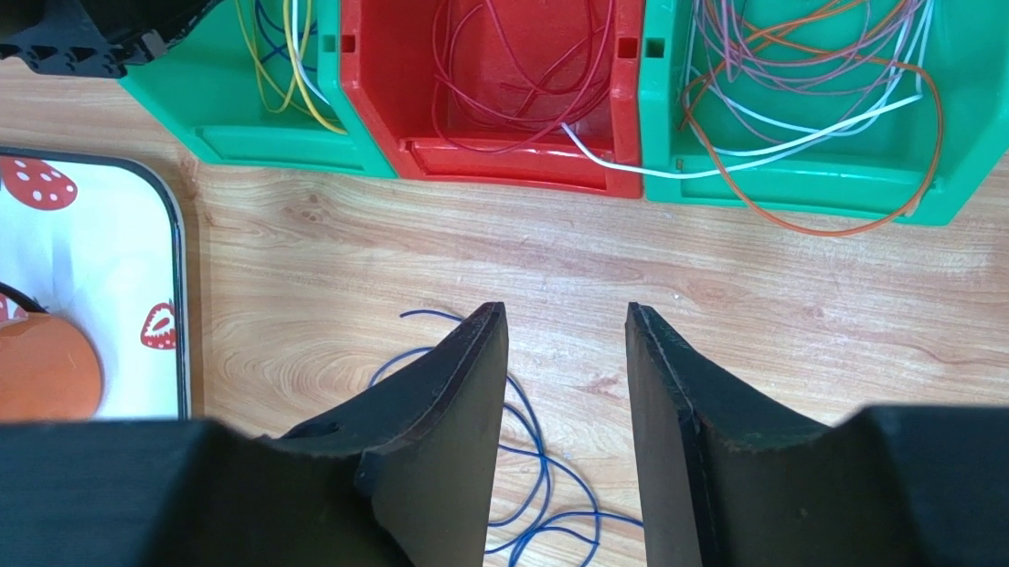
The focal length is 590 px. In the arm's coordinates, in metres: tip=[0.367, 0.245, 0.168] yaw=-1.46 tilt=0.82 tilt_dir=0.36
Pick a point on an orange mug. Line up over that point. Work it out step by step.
Orange mug: at (44, 360)
Where the gripper would land: (646, 256)
Gap right in the picture ≈ -0.373 m
Gap up in the picture ≈ -0.070 m
Picture right, in the arm's axes = (cos(yaw), sin(yaw)) = (cos(-1.46), sin(-1.46)) = (0.111, -0.994)
Picture up, in the arm's axes = (-sin(yaw), cos(yaw)) = (0.994, 0.111)
Move = gap right × picture right + gap up × picture up = -0.373 × (0.111, -0.994) + (-0.070) × (0.994, 0.111) = (-0.111, 0.363) m
Goal = tip + move = (0.367, 0.245) + (-0.111, 0.363) = (0.256, 0.608) m
Distance to move = √((-0.111)² + 0.363²) = 0.380 m
Lined up before moving (within 0.02 m)? 0.380 ≥ 0.02, so no
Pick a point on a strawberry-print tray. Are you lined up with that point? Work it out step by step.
Strawberry-print tray: at (84, 212)
Where the gripper would land: (646, 256)
Gap right in the picture ≈ -0.368 m
Gap up in the picture ≈ 0.023 m
Picture right, in the arm's axes = (cos(yaw), sin(yaw)) = (cos(-1.46), sin(-1.46)) = (0.111, -0.994)
Picture up, in the arm's axes = (-sin(yaw), cos(yaw)) = (0.994, 0.111)
Move = gap right × picture right + gap up × picture up = -0.368 × (0.111, -0.994) + 0.023 × (0.994, 0.111) = (-0.018, 0.368) m
Goal = tip + move = (0.367, 0.245) + (-0.018, 0.368) = (0.349, 0.613) m
Distance to move = √((-0.018)² + 0.368²) = 0.368 m
Lined up (within 0.02 m)? 0.368 ≥ 0.02, so no
